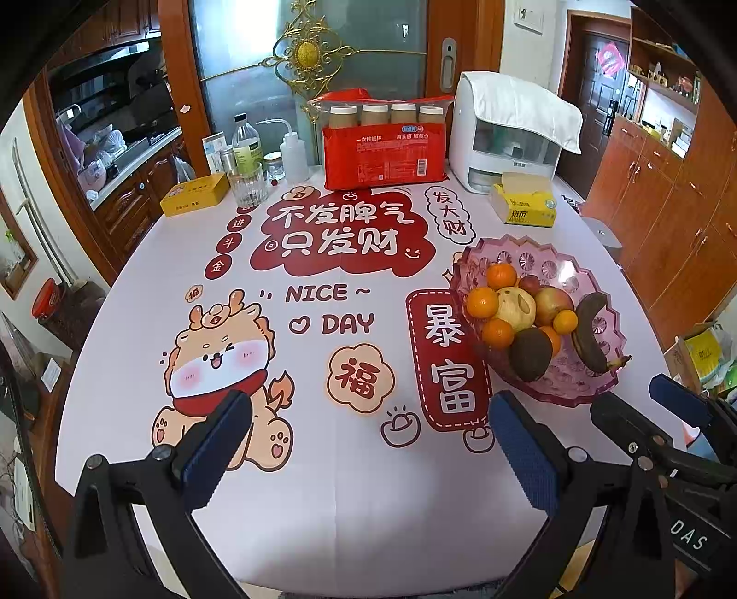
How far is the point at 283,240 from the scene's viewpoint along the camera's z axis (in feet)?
1.62

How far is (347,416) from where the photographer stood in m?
0.30

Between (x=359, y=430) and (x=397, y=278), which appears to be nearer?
(x=359, y=430)

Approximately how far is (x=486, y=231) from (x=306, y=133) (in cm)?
54.3

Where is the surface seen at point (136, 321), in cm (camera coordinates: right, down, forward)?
(-41.5, 1.7, 38.6)

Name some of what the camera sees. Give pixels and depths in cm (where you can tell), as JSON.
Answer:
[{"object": "yellow tissue box", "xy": [523, 200], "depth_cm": 49.5}, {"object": "blackened banana", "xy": [589, 333], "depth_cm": 28.3}, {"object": "apple", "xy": [551, 303], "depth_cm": 31.9}, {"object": "yellow pear", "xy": [515, 307], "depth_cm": 31.3}, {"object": "pink glass fruit bowl", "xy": [601, 386]}, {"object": "dark avocado", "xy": [530, 353], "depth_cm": 27.3}]

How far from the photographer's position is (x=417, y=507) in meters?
0.24

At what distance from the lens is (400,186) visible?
610 mm

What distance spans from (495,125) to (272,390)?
0.63m

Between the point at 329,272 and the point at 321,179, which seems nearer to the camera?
the point at 329,272

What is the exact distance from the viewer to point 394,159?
0.55 metres

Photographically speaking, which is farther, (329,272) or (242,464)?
(329,272)

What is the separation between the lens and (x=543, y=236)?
0.51 metres

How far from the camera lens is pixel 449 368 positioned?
33.7cm

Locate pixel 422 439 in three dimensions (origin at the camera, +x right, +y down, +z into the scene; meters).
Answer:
(0.061, 0.139, 0.285)

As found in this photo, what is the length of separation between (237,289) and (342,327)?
0.19 m

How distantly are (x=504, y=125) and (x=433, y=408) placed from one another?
534mm

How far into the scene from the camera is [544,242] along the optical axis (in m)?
0.49
